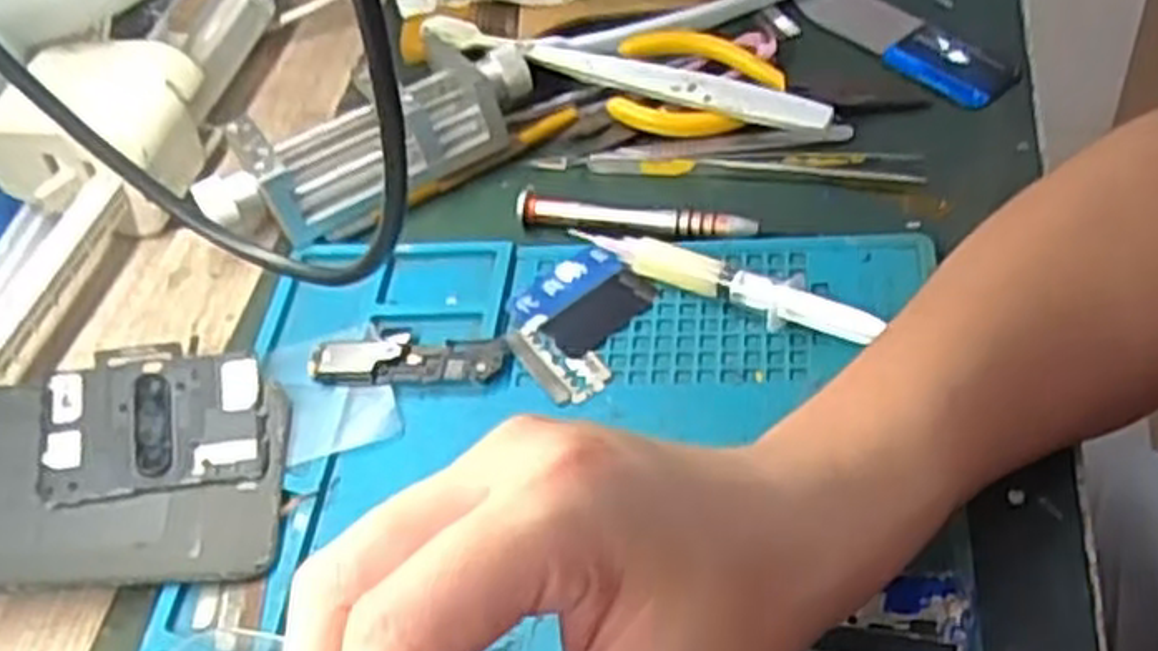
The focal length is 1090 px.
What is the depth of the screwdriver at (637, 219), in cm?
42.7
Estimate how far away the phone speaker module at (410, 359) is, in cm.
38.4
